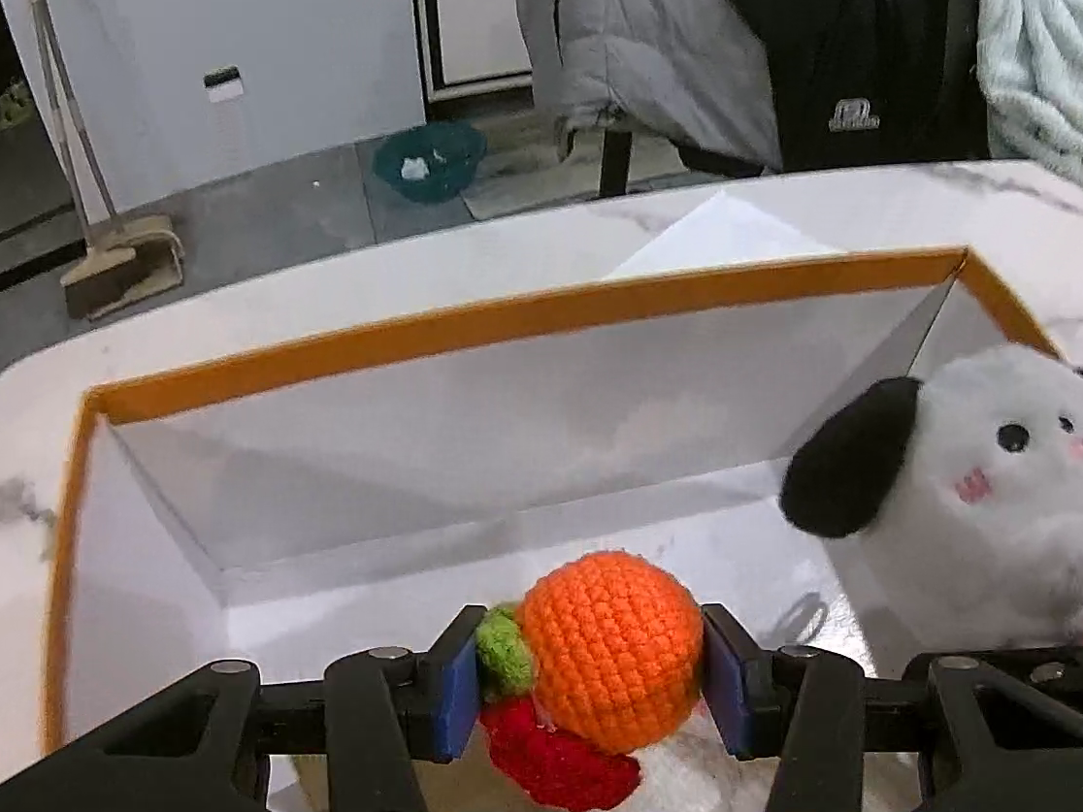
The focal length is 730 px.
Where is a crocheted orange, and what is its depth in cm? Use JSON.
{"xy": [611, 630], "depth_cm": 12.4}
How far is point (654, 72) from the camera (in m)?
0.713
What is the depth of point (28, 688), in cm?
22.7
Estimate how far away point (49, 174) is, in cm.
173.5
